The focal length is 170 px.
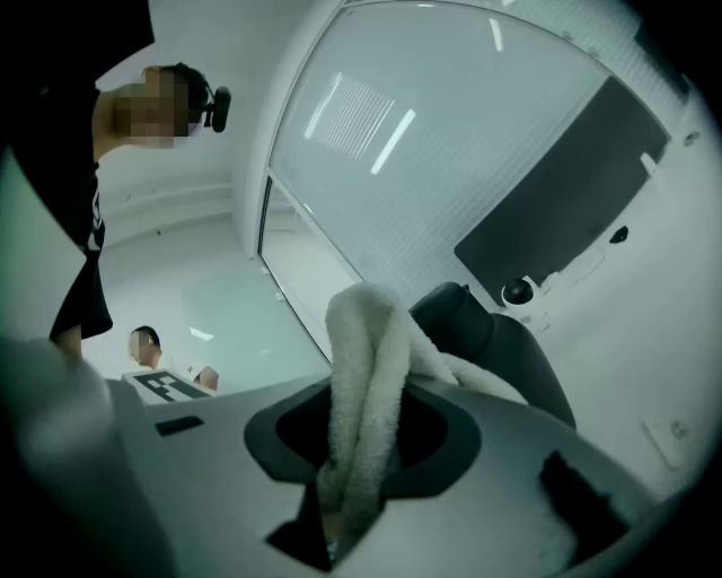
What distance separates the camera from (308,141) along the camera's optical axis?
0.764 m

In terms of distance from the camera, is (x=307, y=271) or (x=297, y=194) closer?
(x=297, y=194)

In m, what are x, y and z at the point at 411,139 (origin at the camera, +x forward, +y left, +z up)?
(0.474, -0.168, 0.528)

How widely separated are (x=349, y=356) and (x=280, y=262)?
2.330 metres

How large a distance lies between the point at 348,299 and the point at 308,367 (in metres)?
1.439

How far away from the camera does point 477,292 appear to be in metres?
0.514

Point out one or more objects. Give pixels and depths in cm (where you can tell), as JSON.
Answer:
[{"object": "cloth", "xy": [368, 373], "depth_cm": 8.3}, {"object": "kettle", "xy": [496, 338]}]

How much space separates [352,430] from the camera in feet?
0.232

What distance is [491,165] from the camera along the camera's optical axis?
0.363 m

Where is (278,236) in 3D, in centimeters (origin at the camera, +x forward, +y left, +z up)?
(216.1, 118.5, 73.1)

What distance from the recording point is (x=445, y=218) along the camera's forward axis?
1.692ft

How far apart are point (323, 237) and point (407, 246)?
47.7cm

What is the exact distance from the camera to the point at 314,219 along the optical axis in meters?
0.906

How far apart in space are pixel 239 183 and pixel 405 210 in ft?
6.724

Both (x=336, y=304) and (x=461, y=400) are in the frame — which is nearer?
(x=461, y=400)

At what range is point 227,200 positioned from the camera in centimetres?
193.5

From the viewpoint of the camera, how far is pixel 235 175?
1.592 m

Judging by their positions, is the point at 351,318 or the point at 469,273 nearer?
the point at 351,318
